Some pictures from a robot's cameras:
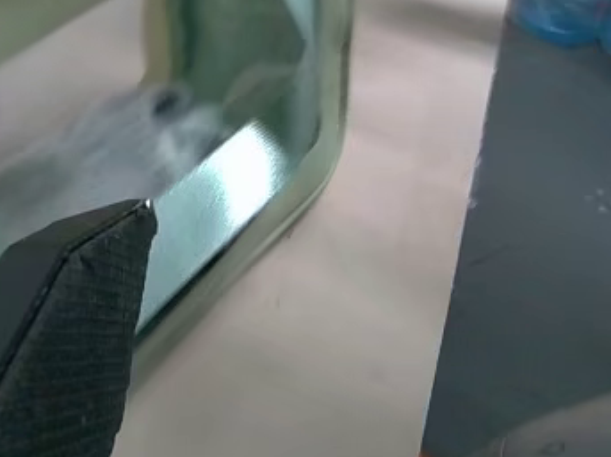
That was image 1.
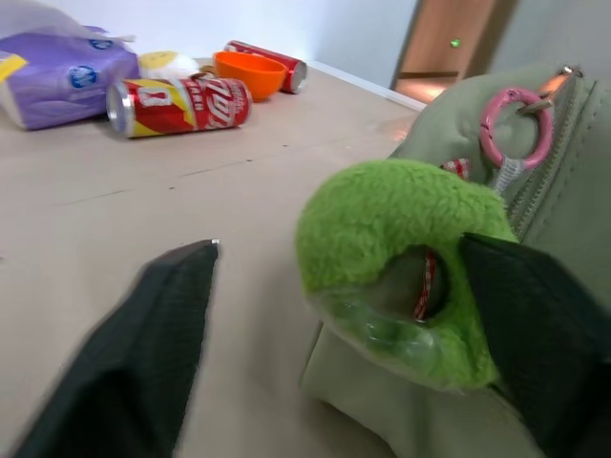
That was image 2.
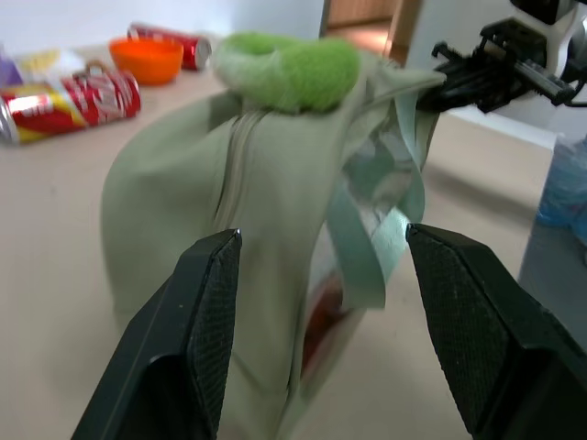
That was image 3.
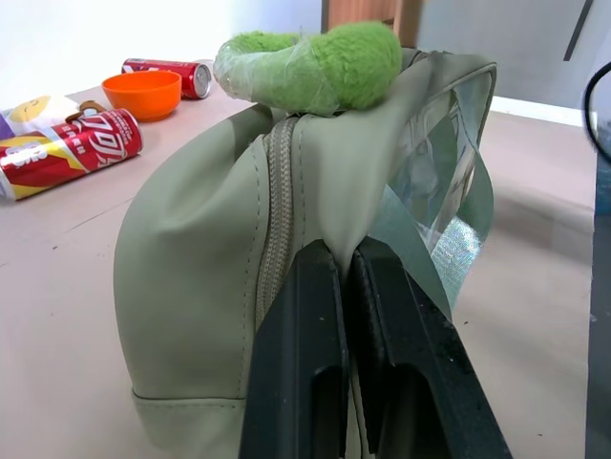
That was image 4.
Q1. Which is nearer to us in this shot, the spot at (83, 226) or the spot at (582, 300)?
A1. the spot at (582, 300)

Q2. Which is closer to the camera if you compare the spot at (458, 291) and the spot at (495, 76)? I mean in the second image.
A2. the spot at (458, 291)

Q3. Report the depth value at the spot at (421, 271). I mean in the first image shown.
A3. 0.284m

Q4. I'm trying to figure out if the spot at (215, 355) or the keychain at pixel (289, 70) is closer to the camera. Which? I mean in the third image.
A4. the spot at (215, 355)

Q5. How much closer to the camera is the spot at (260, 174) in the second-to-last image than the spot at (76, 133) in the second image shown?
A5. 0.239m

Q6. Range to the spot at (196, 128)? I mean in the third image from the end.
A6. 0.400m

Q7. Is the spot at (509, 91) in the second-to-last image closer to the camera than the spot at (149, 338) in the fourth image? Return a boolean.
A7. false

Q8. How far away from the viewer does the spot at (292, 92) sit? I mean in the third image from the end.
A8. 0.624m

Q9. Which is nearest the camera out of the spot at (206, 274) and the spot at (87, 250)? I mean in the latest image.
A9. the spot at (206, 274)

